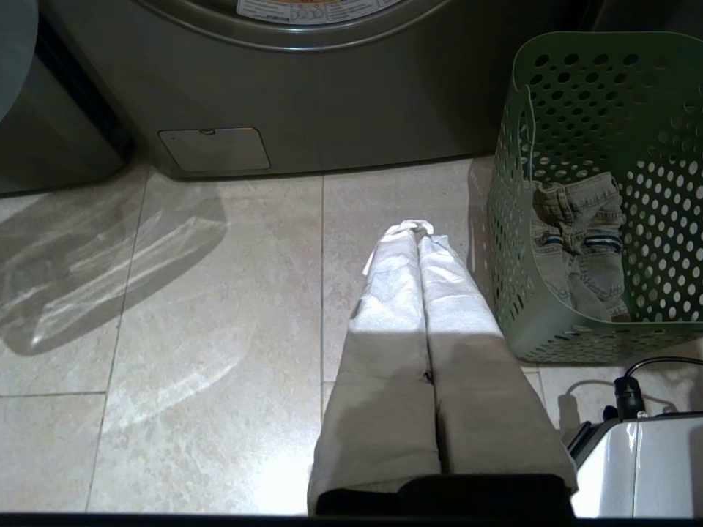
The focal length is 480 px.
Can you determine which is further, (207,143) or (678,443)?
(207,143)

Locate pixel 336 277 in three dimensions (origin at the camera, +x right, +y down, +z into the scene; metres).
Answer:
(-0.025, 0.023, 0.788)

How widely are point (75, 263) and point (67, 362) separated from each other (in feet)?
0.574

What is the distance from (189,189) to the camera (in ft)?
2.888

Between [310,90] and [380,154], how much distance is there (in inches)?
7.44

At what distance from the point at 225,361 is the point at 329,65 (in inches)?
18.20

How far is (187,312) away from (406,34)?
1.749 feet

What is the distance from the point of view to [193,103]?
2.284 ft

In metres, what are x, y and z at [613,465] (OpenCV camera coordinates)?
(0.241, 0.186, 0.420)

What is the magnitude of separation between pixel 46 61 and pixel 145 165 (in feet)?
0.856

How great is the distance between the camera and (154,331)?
2.521ft

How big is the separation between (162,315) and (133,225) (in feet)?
0.613

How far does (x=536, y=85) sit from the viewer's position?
641mm

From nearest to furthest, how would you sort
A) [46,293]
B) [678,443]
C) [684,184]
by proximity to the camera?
[678,443], [684,184], [46,293]

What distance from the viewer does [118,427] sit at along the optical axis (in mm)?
709

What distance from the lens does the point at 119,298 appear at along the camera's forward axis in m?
0.797

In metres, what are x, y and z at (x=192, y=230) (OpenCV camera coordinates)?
(-0.278, -0.059, 0.844)

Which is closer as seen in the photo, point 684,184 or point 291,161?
point 684,184

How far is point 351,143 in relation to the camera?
796 millimetres

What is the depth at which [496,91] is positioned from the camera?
72.1cm

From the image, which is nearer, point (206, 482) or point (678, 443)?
point (678, 443)

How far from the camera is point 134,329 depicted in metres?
0.772

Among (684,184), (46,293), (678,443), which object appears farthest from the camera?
(46,293)
